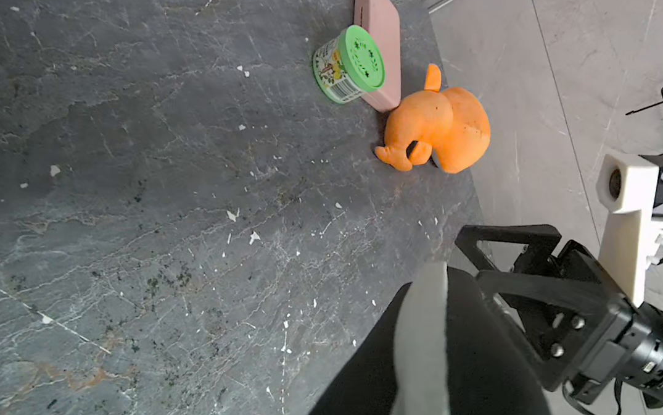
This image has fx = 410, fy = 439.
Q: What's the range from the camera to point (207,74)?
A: around 37.2 cm
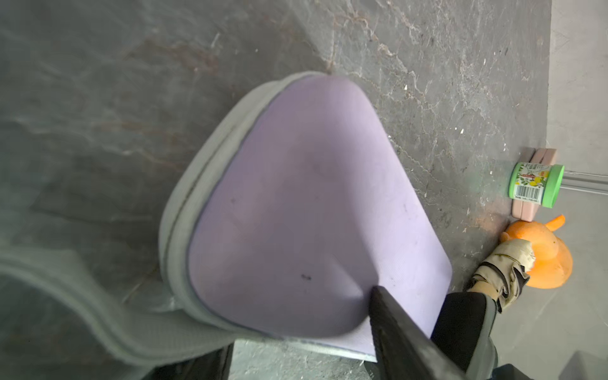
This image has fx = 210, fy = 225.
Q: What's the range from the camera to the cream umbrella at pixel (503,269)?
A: around 32.1 cm
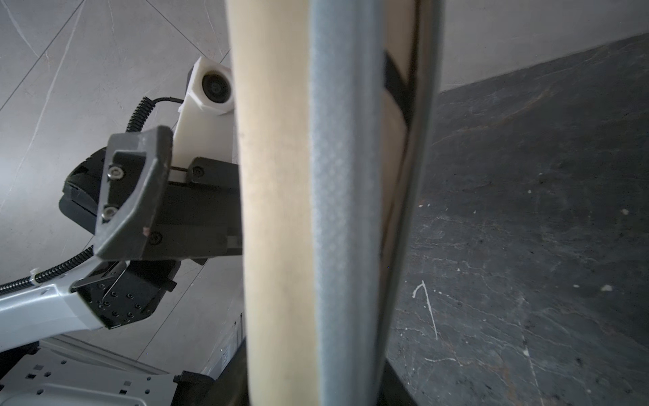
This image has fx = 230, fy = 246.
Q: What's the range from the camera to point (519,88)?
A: around 35.7 cm
